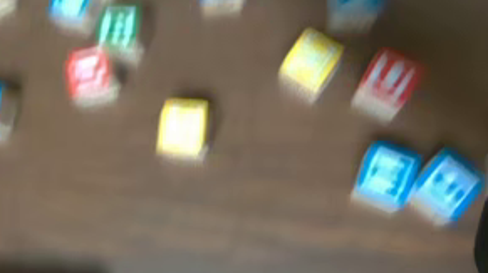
I need the length of the red-edged block @ 393,74.
=> approximately 4.6cm
How wide does the red-edged block @ 393,74 measure?
=> approximately 3.2cm
Camera-to-red-edged block @ 393,74 range?
=> approximately 35.7cm
